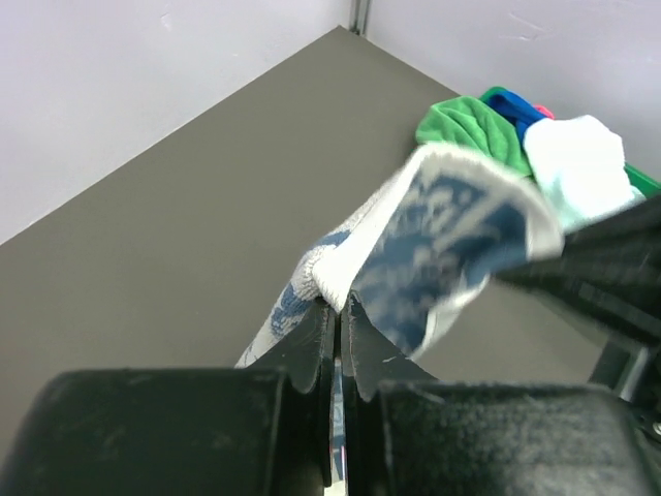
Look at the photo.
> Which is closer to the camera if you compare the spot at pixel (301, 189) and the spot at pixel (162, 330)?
The spot at pixel (162, 330).
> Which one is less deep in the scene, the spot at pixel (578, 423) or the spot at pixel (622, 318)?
The spot at pixel (578, 423).
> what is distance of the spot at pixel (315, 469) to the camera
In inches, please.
Roughly 2.6 inches.
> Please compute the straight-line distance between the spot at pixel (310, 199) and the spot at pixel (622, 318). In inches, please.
Roughly 18.9 inches.
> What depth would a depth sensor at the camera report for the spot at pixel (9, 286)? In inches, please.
Roughly 20.3 inches.
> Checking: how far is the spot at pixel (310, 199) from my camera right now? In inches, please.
Roughly 24.3 inches.
